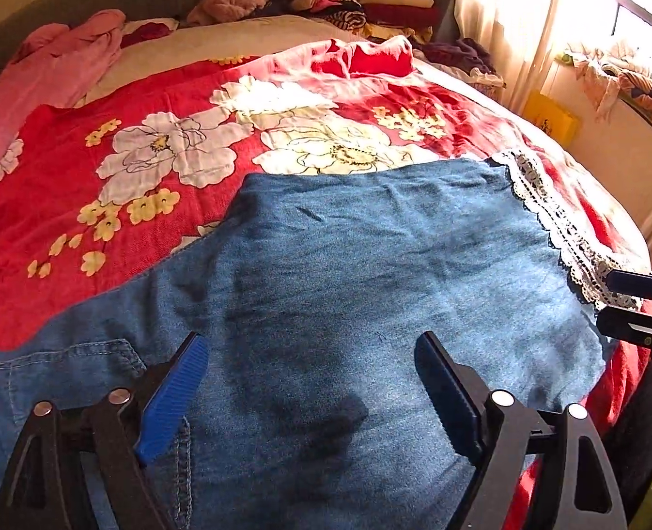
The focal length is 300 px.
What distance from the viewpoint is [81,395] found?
4.02 inches

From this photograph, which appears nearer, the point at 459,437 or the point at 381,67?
the point at 459,437

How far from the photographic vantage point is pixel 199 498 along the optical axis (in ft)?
0.301

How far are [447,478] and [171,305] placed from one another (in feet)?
0.535

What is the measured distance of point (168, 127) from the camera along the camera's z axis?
26.5 centimetres

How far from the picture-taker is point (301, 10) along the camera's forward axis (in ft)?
3.929

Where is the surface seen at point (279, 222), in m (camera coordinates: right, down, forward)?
(-0.028, -0.026, 0.178)

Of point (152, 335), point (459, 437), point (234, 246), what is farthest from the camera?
point (234, 246)

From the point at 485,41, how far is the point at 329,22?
956 mm

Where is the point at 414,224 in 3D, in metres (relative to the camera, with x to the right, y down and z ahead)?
(0.059, -0.027, 0.193)

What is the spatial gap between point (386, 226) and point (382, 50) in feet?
1.428

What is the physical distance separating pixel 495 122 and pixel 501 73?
57.52 inches

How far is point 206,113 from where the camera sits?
0.285 meters

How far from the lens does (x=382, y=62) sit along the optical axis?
1.444ft

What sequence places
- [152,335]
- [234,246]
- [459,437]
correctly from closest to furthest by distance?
[459,437] → [152,335] → [234,246]

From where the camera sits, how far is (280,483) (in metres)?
0.103

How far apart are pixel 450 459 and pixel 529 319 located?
10.4 centimetres

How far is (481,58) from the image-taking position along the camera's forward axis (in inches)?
45.54

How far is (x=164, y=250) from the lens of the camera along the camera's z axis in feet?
0.578

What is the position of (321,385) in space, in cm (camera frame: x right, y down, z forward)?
(-0.2, 5.5, 12.9)

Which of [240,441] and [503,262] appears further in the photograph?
[503,262]

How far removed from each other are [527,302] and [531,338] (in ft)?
0.091

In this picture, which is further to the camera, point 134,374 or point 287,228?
point 287,228
